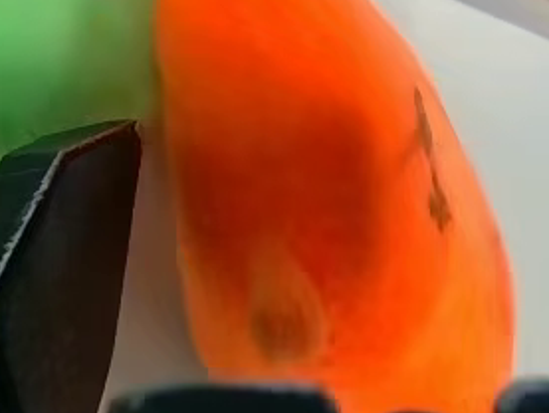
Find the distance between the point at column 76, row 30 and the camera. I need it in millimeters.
109 millimeters, roughly.
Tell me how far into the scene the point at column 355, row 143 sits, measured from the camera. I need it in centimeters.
That's 10 centimeters.
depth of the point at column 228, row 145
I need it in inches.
It's roughly 4 inches from the lens.
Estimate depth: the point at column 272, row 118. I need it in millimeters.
Around 102 millimeters.
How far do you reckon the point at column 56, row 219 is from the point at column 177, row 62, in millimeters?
Roughly 35 millimeters.
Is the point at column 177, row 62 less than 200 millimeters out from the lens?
yes
